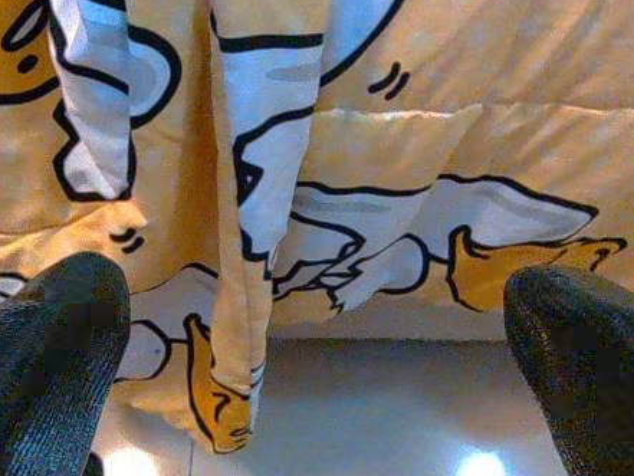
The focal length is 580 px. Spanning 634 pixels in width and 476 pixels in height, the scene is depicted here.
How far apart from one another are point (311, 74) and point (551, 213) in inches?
8.22

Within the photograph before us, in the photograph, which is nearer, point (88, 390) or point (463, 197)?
point (88, 390)

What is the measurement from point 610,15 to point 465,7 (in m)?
0.073

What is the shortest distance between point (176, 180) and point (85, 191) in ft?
0.205

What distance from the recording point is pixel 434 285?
0.480m

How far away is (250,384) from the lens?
436mm

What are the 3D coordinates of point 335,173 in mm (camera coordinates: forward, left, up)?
(351, -10, 39)

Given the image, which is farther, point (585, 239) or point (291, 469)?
point (291, 469)

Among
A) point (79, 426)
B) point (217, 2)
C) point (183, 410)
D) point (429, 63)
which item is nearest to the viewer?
point (79, 426)

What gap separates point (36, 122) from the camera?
289 millimetres

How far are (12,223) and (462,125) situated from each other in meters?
0.263

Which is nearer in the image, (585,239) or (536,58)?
(536,58)

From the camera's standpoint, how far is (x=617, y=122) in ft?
1.124

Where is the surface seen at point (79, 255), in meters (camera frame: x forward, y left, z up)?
(0.093, 0.040, -0.003)

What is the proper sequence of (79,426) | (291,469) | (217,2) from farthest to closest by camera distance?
(291,469) → (217,2) → (79,426)

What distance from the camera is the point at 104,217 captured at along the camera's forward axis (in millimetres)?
317

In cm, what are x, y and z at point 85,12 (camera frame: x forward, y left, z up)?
(21.8, 9.1, 8.9)

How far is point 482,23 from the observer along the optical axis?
0.292m

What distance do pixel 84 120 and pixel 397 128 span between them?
16.8 cm

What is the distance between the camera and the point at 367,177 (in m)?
0.355

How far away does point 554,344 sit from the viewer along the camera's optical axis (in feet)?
0.300

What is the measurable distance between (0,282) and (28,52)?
15.1 cm

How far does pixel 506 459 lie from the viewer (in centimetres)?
69.6
